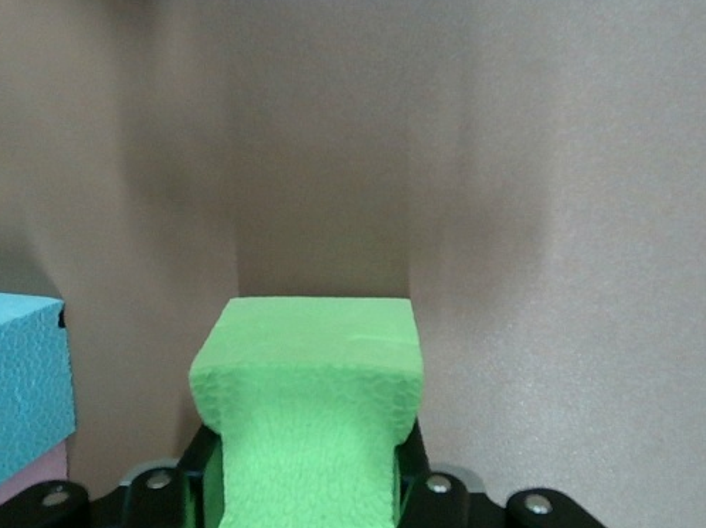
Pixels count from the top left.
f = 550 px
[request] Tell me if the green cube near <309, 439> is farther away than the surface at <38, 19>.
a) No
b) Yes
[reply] a)
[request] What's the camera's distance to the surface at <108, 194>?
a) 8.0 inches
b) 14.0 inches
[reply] a)
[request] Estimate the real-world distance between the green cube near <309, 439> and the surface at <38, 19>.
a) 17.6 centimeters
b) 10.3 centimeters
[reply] a)
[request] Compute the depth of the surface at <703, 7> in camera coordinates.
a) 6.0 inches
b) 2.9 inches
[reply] a)
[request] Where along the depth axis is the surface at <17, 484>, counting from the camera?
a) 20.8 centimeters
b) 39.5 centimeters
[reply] a)
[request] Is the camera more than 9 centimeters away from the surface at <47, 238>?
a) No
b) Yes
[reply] b)
